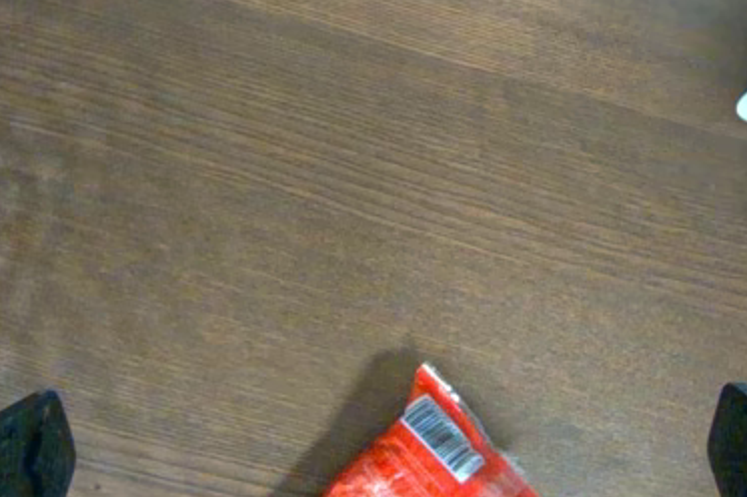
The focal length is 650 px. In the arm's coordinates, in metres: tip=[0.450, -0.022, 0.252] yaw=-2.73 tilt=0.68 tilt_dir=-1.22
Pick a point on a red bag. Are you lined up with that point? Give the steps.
Red bag: at (431, 493)
Going straight down, the gripper lands at: (370, 363)
Offset right in the picture ≈ 0.029 m
Offset up in the picture ≈ -0.056 m
Picture right, in the arm's axes = (cos(yaw), sin(yaw)) = (cos(-2.73), sin(-2.73)) = (-0.916, -0.400)
Picture up, in the arm's axes = (-sin(yaw), cos(yaw)) = (0.400, -0.916)
Move = offset right × picture right + offset up × picture up = 0.029 × (-0.916, -0.400) + (-0.056) × (0.400, -0.916) = (-0.049, 0.040) m
New position = tip + move = (0.450, -0.022) + (-0.049, 0.040) = (0.401, 0.018) m
Length of the move = √((-0.049)² + 0.040²) = 0.063 m
Lined up (within 0.02 m)? 0.063 ≥ 0.02, so no
